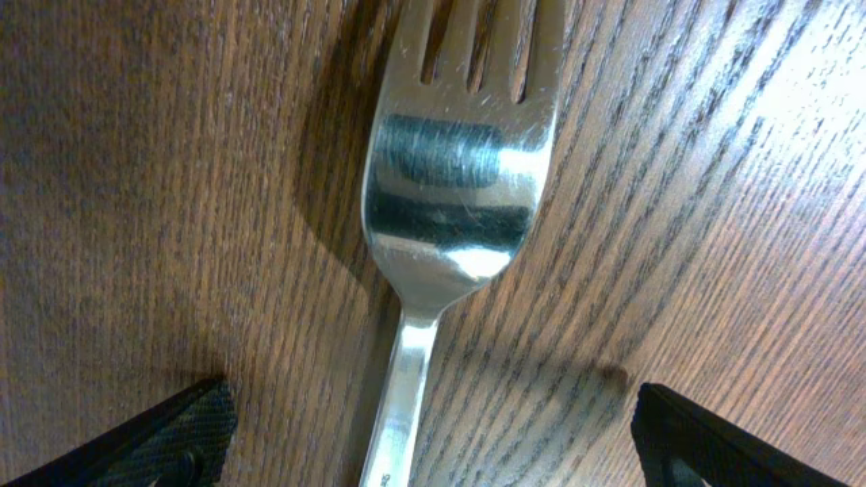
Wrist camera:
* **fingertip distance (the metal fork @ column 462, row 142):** 2.3 inches
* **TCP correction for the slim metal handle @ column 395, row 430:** 0.3 inches to the left and 0.2 inches down
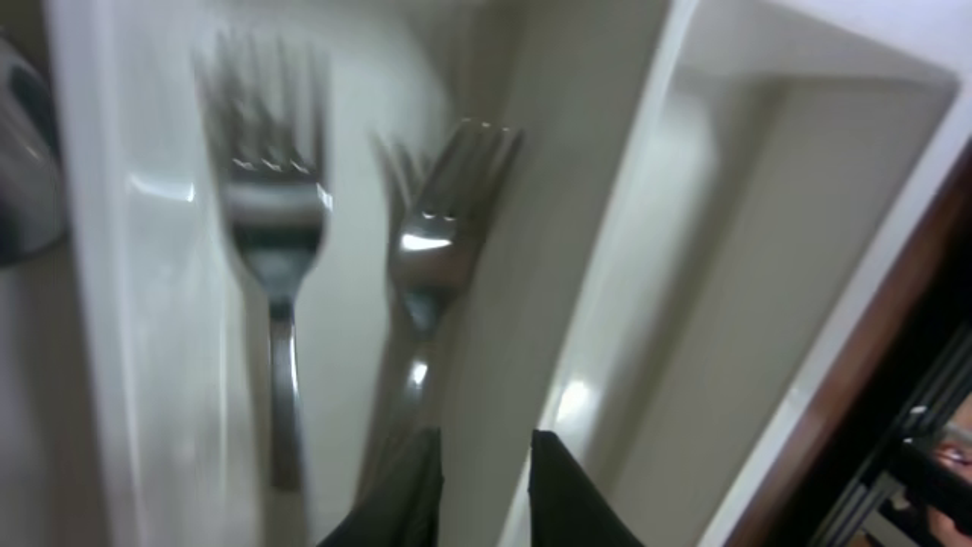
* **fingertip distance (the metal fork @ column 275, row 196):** 3.4 inches
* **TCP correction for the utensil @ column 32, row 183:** 4.0 inches to the left and 1.7 inches up
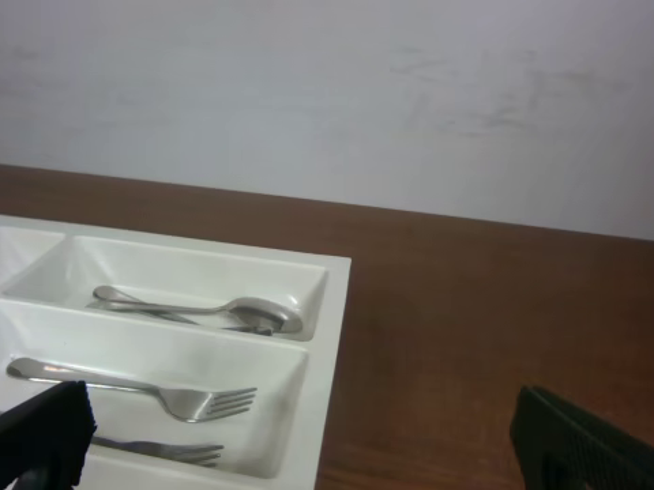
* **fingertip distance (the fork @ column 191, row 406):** 9.0 inches
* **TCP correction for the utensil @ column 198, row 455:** 2.5 inches to the left and 6.3 inches down
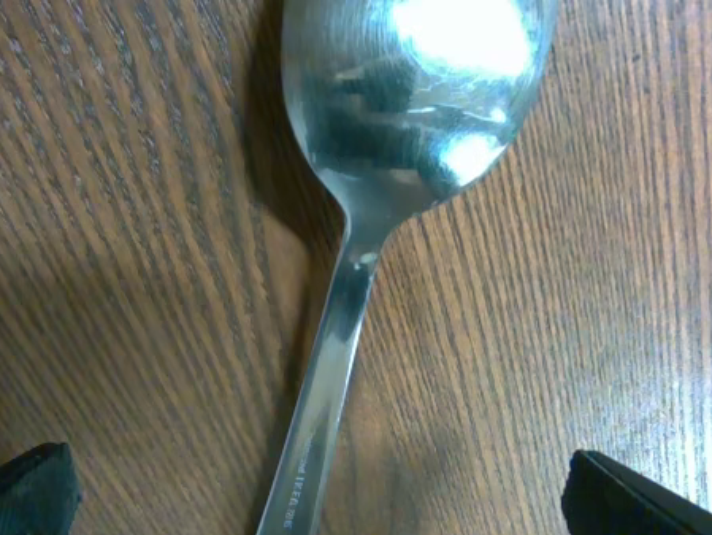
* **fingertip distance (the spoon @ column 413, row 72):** 2.8 inches
